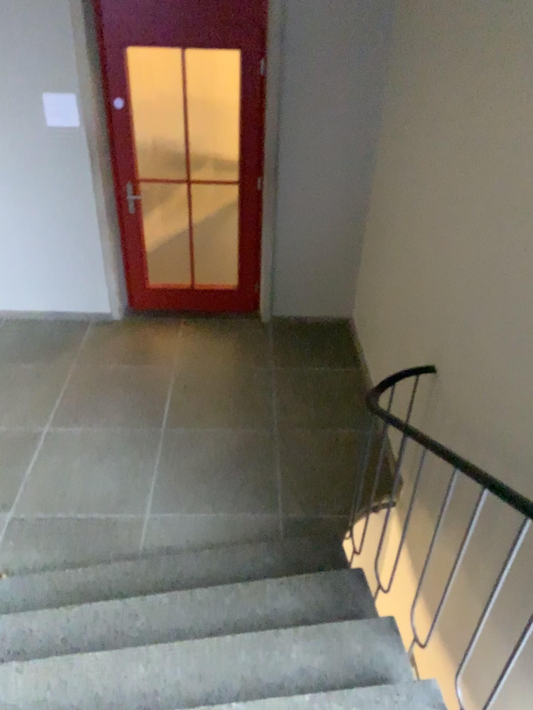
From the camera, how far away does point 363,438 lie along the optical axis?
2.86 metres

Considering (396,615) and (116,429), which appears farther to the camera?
(116,429)

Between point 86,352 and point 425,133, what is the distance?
9.35ft

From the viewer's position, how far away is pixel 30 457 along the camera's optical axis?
3.47 meters

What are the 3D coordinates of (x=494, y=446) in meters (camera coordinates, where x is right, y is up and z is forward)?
(0.84, -0.36, 2.12)

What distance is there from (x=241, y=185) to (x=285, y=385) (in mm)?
1544

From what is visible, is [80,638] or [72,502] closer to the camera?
[80,638]

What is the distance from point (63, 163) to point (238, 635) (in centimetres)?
328

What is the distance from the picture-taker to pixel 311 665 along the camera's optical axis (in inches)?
81.2

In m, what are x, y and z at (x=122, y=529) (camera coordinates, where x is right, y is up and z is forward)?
(-0.76, -0.96, 3.06)

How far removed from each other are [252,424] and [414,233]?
1.58m

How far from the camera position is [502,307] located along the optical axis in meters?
2.05

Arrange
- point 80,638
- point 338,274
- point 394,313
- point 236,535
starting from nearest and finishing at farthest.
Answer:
point 80,638, point 236,535, point 394,313, point 338,274

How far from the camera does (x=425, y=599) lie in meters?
2.27

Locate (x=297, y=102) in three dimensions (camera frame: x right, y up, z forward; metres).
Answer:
(0.21, 1.64, 3.89)

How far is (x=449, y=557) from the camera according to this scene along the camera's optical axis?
2.50 m

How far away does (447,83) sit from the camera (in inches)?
103

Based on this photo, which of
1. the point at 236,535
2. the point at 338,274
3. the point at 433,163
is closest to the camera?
the point at 433,163

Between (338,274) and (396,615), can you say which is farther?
(338,274)

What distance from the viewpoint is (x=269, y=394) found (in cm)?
407

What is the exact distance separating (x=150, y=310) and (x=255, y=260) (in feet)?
3.25

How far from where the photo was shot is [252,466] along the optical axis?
350 cm

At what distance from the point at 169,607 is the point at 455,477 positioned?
1.29 metres
